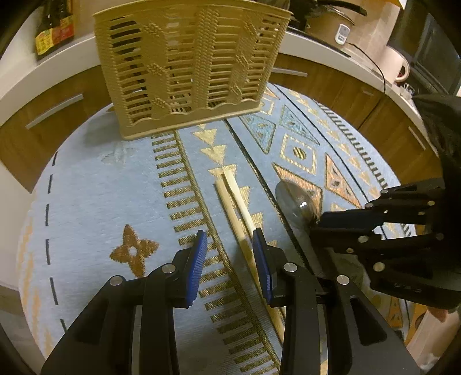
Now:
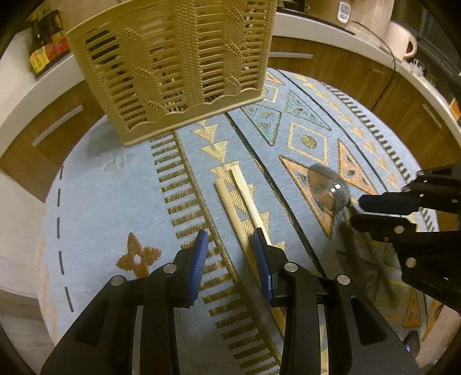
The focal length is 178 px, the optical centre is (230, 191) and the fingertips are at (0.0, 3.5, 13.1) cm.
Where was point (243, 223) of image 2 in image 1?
[239, 221]
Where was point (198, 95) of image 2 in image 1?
[203, 100]
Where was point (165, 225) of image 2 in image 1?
[164, 219]
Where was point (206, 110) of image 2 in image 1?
[208, 114]
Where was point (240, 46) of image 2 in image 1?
[249, 59]
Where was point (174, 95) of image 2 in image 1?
[181, 96]
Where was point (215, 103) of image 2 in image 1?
[217, 109]
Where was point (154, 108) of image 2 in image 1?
[160, 105]
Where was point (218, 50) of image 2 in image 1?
[229, 60]
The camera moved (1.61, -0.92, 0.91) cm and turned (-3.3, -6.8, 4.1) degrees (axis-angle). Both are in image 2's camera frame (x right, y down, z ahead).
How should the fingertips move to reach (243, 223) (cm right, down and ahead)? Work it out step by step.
Same point in image 1: (239, 221)
Lens distortion: small
With the camera's turn undone = (239, 221) rotated by (3.3, 6.8, -4.1) degrees = (262, 209)
Shift in x = 262 − 243 = 19 px
Pixels from centre = 262 − 230 = 32 px
Depth = (focal length × move right − pixels from centre × move ahead) / shift = (178 × 1.61 − 32 × 0.91) / 19 = (286.58 − 29.12) / 19 = 257.46 / 19 = 13.6 cm
Right of the camera = (x − centre x) × depth / focal length = (243 − 230) × 13.6 / 178 = 1.0 cm
Down from the camera = (y − centre y) × depth / focal length = (223 − 191) × 13.6 / 178 = 2.4 cm
From the fingertips = (right, down, depth) − fingertips = (1.0, 2.4, 13.6) − (0.0, 3.5, 13.1) = (1.0, -1.1, 0.5) cm
Between the fingers? maybe
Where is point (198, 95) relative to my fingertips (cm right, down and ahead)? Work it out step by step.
Same point in image 1: (203, 100)
Lens distortion: large, but it has little effect on this depth
With the camera's turn undone = (203, 100) rotated by (3.3, 6.8, -4.1) degrees = (217, 89)
Shift in x = 217 − 198 = 19 px
Pixels from centre = 217 − 230 = -13 px
Depth = (focal length × move right − pixels from centre × move ahead) / shift = (178 × 1.61 − (-13) × 0.91) / 19 = (286.58 − (-11.83)) / 19 = 298.41 / 19 = 15.7 cm
Right of the camera ≈ -3.2 cm
Down from the camera ≈ -9.5 cm
From the fingertips = (right, down, depth) − fingertips = (-3.2, -9.5, 15.7) − (0.0, 3.5, 13.1) = (-3.2, -13.0, 2.6) cm
Between the fingers? no
